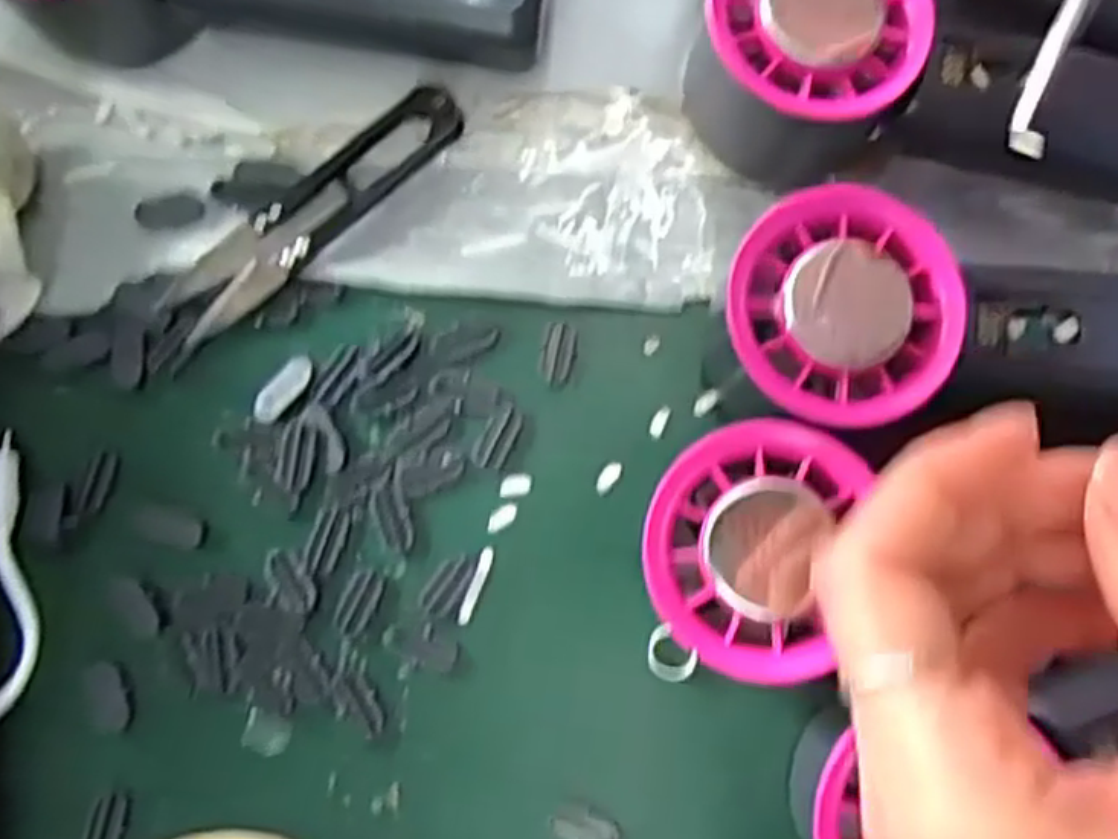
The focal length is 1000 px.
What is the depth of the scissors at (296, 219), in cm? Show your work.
Edge pixels: (167, 335), (456, 102)
True size across the view ~ 10.8 cm
Size in pixels = sqrt((456 - 167)**2 + (335 - 102)**2) = 371 px
Distance = focal length * true size / size in pixels = 1000 * 10.8 / 371 = 29.1 cm
